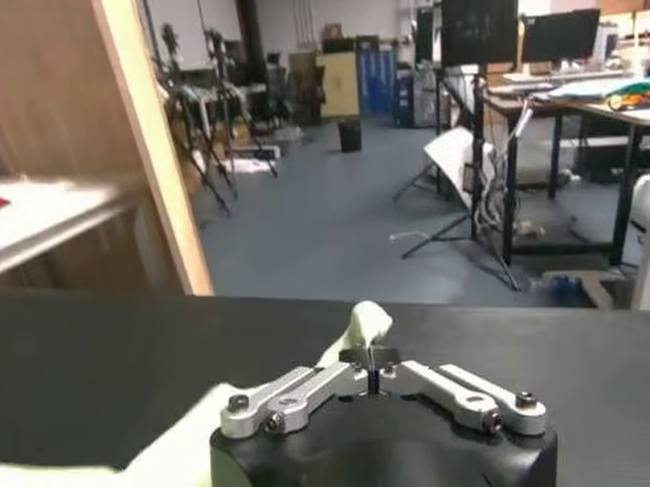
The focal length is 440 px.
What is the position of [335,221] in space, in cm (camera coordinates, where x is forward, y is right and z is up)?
(293.8, 7.5, 14.6)

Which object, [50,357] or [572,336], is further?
[50,357]

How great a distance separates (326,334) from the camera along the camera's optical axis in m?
0.358

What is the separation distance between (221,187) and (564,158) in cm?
298.1

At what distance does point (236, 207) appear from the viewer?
347.6 centimetres

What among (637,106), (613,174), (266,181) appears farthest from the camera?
(266,181)

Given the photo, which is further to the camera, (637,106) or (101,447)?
(637,106)

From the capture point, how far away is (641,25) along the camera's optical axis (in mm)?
5100

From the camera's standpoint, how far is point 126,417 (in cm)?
30.0

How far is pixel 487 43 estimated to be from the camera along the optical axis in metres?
1.692

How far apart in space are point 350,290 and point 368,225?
0.830 metres

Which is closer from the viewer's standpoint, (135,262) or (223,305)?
(223,305)

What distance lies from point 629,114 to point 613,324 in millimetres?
1039

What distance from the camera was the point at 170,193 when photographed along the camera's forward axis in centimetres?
103.4

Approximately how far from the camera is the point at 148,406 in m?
0.306

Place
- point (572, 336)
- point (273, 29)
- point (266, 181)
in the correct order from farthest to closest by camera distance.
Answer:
1. point (273, 29)
2. point (266, 181)
3. point (572, 336)

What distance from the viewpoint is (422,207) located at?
9.795 ft

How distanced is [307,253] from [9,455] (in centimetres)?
222.5

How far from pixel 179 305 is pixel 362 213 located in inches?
103.31

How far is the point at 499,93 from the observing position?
208.1 cm

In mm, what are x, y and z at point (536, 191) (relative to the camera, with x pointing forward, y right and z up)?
(3013, 1504, 371)

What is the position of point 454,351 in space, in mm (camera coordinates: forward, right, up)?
(316, 96, -80)

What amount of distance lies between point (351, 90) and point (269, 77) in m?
1.458
